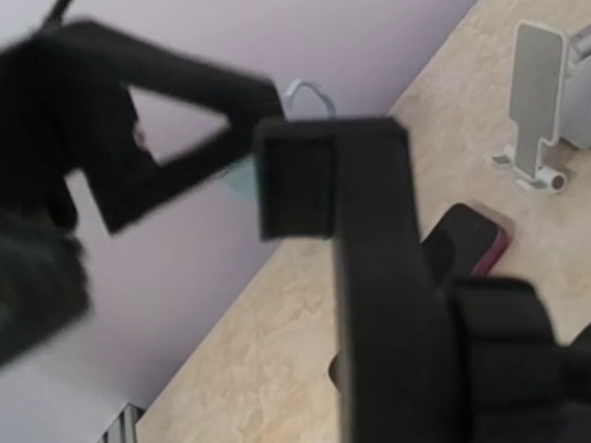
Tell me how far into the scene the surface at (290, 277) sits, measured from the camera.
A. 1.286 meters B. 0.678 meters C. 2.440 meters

B

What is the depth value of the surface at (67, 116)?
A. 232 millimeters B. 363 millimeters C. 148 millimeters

A

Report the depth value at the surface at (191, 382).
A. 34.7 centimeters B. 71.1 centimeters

B

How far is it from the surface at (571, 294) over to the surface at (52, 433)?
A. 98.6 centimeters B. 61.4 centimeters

B

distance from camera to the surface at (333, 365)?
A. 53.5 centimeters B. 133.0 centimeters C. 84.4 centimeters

A

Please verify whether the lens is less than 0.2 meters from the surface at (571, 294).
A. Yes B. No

B

